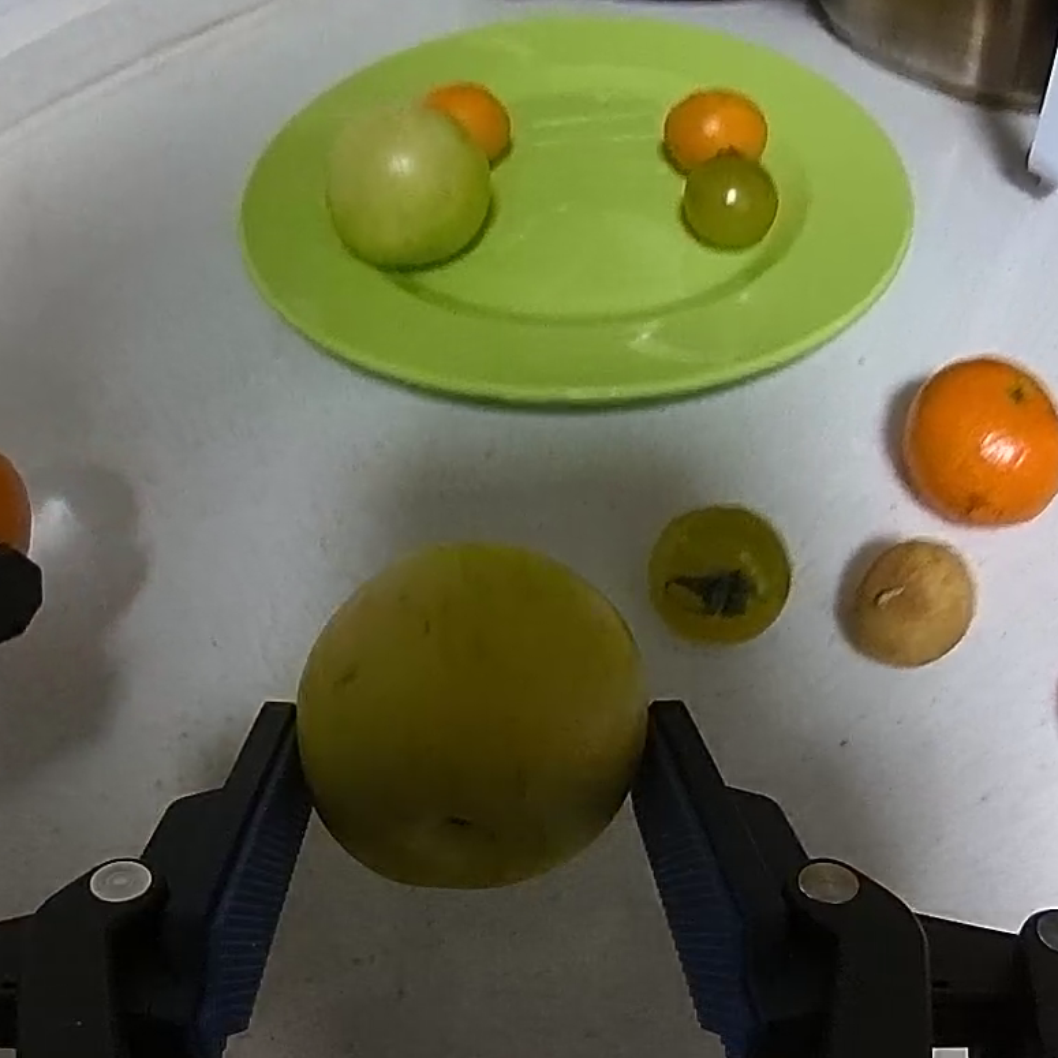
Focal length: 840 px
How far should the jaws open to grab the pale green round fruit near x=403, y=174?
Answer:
Around 4.8 cm
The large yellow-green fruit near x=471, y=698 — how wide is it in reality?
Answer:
Around 4.4 cm
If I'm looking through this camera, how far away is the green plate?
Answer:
Around 23.5 cm
